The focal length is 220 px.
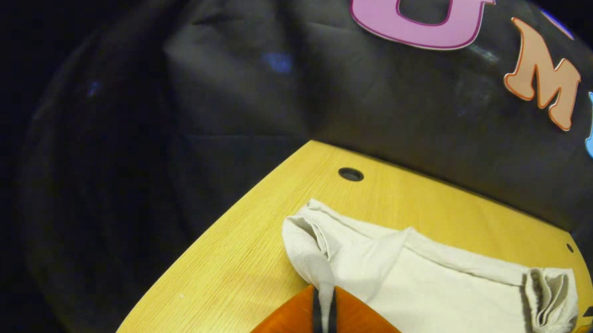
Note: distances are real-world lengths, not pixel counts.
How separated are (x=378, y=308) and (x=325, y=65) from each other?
489 millimetres

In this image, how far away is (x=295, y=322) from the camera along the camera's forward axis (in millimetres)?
77

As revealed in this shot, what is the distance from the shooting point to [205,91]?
1.582ft

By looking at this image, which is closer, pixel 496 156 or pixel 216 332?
pixel 216 332

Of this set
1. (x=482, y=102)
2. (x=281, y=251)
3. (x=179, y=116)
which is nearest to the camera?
(x=281, y=251)

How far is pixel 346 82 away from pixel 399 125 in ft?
0.55

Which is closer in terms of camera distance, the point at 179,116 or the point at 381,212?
the point at 381,212

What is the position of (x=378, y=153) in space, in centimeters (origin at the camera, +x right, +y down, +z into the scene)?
(20.6, -4.1, 50.9)

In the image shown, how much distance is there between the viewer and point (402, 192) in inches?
16.15

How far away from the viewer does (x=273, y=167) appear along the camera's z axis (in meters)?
0.60

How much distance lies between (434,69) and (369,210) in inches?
14.67

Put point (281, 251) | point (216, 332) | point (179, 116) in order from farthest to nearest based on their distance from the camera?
point (179, 116), point (281, 251), point (216, 332)

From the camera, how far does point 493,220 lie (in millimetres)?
332

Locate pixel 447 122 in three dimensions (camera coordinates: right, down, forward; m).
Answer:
(0.342, -0.133, 0.396)

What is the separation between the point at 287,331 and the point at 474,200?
0.58m

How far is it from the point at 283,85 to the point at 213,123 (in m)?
0.22

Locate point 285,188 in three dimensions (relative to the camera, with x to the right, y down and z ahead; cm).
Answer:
(-2.0, 4.2, 36.3)

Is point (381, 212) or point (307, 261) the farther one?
point (381, 212)

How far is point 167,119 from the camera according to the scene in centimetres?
50.2

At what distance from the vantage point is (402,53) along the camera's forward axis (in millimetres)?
346

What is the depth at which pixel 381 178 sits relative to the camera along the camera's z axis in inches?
17.82

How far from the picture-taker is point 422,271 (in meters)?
0.20

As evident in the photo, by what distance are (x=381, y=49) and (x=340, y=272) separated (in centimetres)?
46.2
